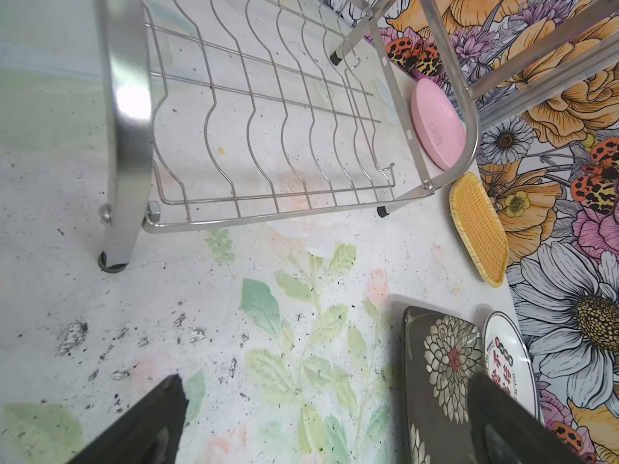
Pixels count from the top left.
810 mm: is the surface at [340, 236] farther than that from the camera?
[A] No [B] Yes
A
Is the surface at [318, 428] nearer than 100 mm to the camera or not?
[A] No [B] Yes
A
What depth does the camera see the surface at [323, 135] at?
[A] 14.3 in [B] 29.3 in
A
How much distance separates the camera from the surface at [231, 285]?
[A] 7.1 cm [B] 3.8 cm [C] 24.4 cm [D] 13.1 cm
C
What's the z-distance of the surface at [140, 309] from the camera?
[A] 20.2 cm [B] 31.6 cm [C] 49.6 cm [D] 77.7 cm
A
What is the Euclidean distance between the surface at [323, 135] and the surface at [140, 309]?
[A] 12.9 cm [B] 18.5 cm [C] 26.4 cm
C
